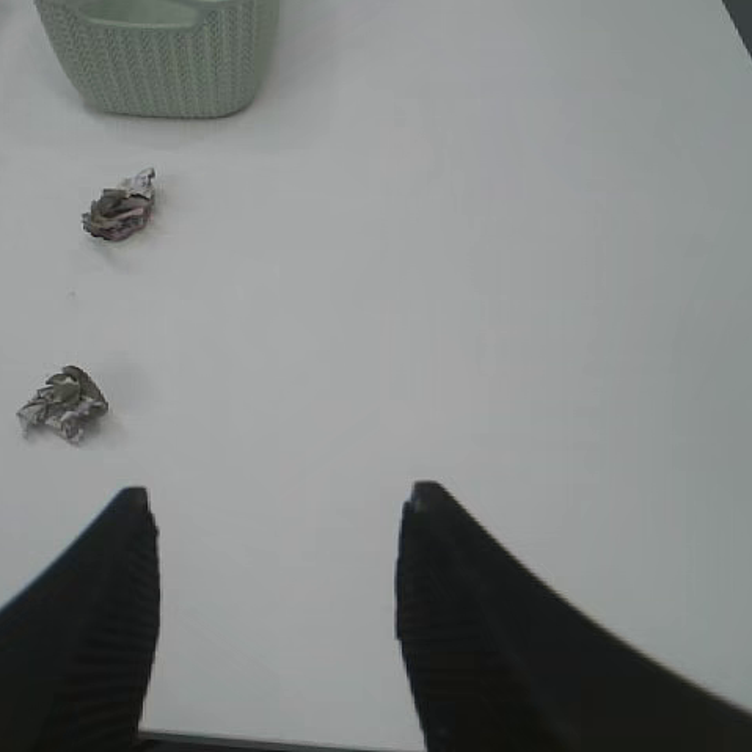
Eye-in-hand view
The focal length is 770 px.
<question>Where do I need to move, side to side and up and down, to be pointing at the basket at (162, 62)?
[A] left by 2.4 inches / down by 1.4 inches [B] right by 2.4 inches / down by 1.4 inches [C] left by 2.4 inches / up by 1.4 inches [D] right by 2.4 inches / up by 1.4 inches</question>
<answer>[C] left by 2.4 inches / up by 1.4 inches</answer>
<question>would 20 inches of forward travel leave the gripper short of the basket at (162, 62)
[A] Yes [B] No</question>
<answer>[B] No</answer>
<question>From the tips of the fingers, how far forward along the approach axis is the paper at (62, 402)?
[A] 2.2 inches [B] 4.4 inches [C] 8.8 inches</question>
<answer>[C] 8.8 inches</answer>
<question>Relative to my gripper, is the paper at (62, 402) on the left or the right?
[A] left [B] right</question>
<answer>[A] left</answer>
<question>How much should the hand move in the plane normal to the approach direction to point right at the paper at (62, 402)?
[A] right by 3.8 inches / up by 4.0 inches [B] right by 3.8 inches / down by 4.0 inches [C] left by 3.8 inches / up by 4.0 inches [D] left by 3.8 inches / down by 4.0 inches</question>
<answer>[D] left by 3.8 inches / down by 4.0 inches</answer>
